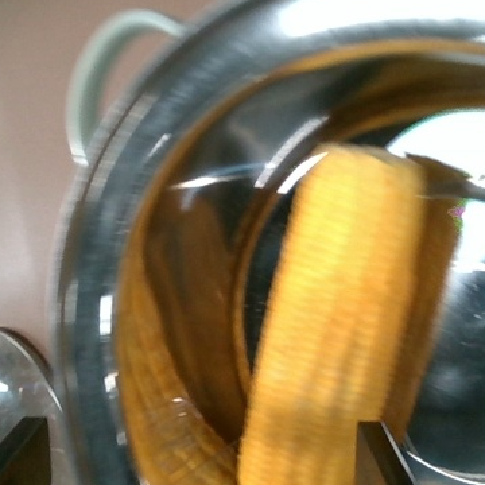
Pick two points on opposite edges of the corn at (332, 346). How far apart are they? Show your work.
Physical size ≈ 5.1 cm
Edge pixels: (263, 330), (397, 361)
Apparent size = √((397 - 263)² + (361 - 330)²) = 138 px
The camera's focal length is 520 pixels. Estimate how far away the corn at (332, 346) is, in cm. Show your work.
Distance = focal length × physical size / apparent size = 520 × 5.1 / 138 = 19.2 cm
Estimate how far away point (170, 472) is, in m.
0.223
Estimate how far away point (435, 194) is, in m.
0.222
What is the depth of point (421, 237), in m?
0.211
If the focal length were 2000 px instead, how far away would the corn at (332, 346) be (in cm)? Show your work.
Distance = focal length × physical size / apparent size = 2000 × 5.1 / 138 = 73.9 cm
